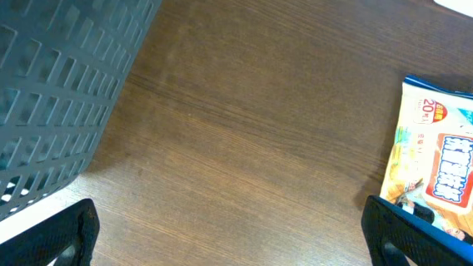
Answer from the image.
> Does the TCP fall short of the packet after 8 centimetres along its heading?
A. Yes
B. No
A.
> For alignment with the packet, what lateral step should the arm take?
A. left 27.7 centimetres
B. right 27.7 centimetres
B.
